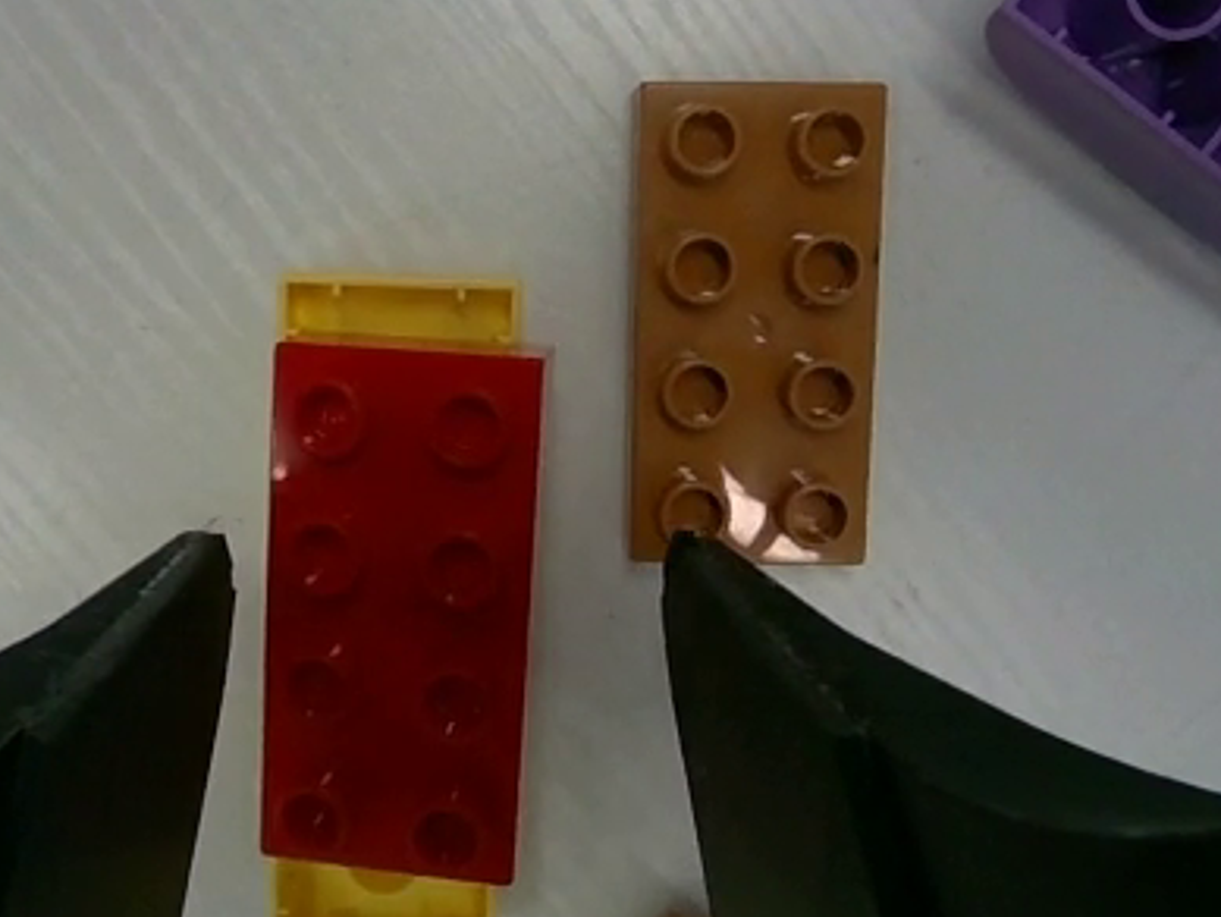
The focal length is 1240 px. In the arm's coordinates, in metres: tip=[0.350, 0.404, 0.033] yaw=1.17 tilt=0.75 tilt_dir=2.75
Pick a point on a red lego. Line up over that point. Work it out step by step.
Red lego: at (406, 453)
Going straight down, the gripper lands at: (441, 560)
Gap right in the image ≈ -0.005 m
Gap up in the image ≈ 0.013 m
Image right, in the arm's axes = (cos(yaw), sin(yaw)) = (cos(1.17), sin(1.17)) = (0.390, 0.921)
Image up, in the arm's axes = (-sin(yaw), cos(yaw)) = (-0.921, 0.390)
Move = gap right × image right + gap up × image up = -0.005 × (0.390, 0.921) + 0.013 × (-0.921, 0.390) = (-0.014, 0.000) m
Target = tip + move = (0.350, 0.404) + (-0.014, 0.000) = (0.336, 0.404) m
Distance to move = √((-0.014)² + 0.000²) = 0.014 m
Lined up before the move (within 0.02 m)? 0.014 < 0.02, so yes
